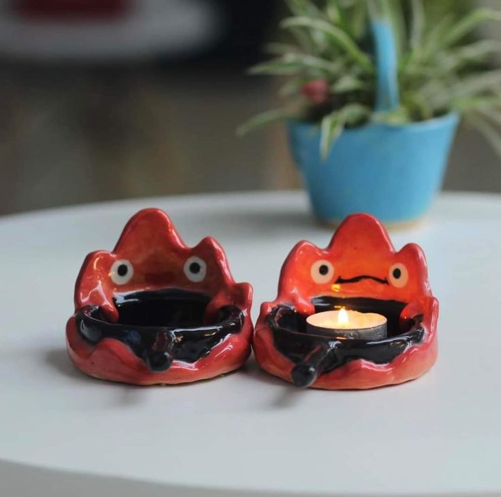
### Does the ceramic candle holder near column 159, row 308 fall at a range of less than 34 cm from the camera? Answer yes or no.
no

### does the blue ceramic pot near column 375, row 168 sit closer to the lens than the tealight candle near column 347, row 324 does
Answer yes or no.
no

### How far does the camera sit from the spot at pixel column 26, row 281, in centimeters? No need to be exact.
Close to 86 cm.

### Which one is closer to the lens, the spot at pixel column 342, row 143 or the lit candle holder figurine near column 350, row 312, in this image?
The lit candle holder figurine near column 350, row 312, it seems.

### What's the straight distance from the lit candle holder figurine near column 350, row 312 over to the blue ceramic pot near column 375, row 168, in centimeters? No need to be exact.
approx 28 cm

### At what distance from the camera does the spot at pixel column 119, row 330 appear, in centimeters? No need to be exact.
The spot at pixel column 119, row 330 sits about 67 cm away.

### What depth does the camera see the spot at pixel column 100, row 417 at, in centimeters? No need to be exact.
It's 65 cm away.

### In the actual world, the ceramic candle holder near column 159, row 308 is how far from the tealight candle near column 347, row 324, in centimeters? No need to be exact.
That's roughly 10 cm.

